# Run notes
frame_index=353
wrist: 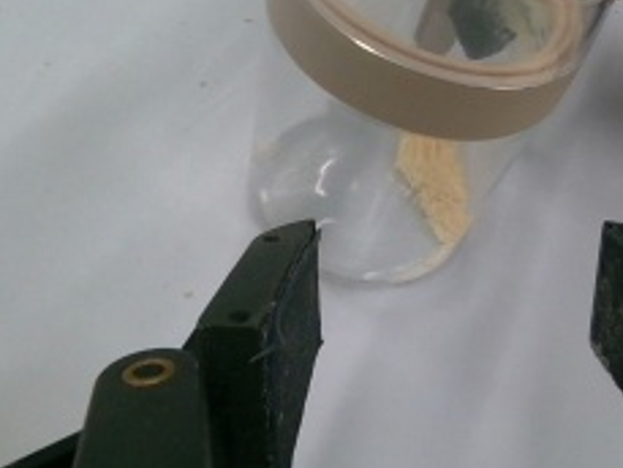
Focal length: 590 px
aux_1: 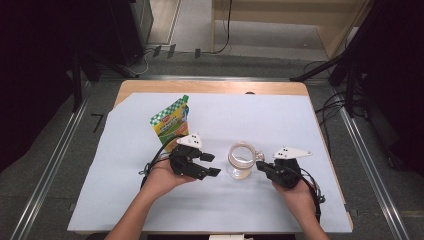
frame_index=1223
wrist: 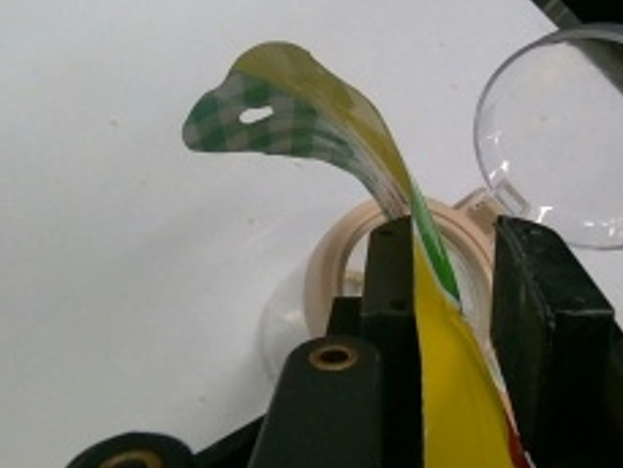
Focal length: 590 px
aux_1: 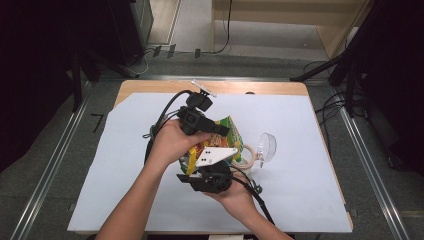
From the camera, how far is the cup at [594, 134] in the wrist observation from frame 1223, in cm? 19.2 centimetres
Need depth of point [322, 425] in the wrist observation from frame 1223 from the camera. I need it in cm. 6.2 centimetres
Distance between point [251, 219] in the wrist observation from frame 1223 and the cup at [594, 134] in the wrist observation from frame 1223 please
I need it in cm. 16.8 centimetres
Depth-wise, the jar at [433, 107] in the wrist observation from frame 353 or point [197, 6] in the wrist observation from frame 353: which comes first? The jar at [433, 107] in the wrist observation from frame 353
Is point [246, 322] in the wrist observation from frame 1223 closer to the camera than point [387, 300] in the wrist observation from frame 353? No
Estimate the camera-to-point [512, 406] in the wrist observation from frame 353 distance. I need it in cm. 17.9 centimetres
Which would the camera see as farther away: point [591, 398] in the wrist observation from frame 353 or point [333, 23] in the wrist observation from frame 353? Point [591, 398] in the wrist observation from frame 353
